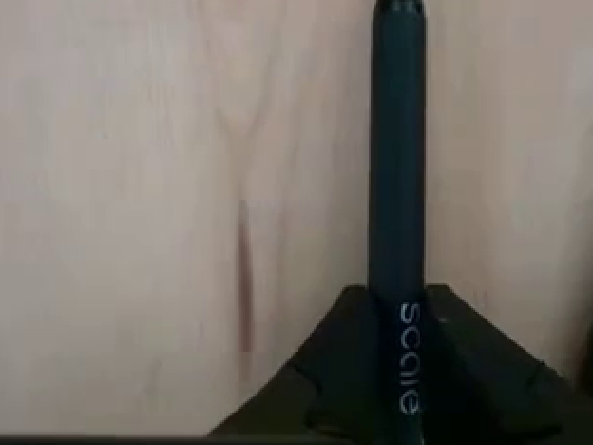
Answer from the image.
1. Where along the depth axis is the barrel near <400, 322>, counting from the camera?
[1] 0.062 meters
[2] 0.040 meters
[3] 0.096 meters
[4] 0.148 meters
[3] 0.096 meters
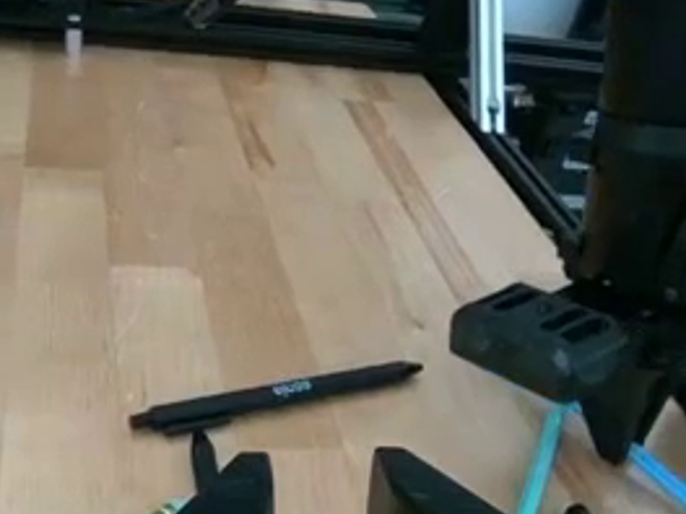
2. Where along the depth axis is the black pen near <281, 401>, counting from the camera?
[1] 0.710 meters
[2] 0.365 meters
[2] 0.365 meters
